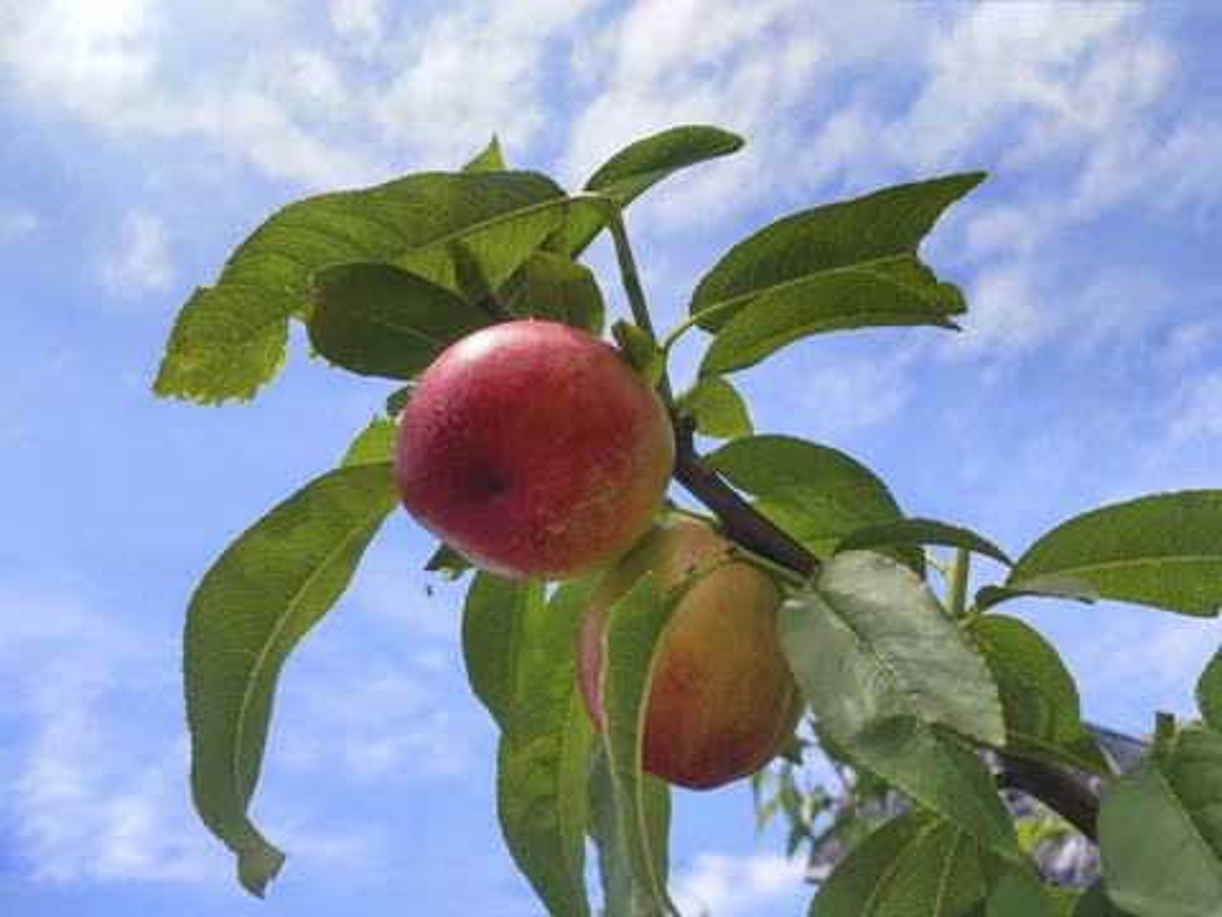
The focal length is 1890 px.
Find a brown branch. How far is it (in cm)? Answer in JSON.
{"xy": [803, 561], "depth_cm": 44.3}
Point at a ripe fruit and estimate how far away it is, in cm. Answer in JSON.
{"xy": [533, 452], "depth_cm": 41.9}
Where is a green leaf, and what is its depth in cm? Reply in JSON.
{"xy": [266, 635], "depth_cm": 46.3}
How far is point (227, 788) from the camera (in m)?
0.454
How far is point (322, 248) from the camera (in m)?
0.450
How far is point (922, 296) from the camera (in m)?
0.441
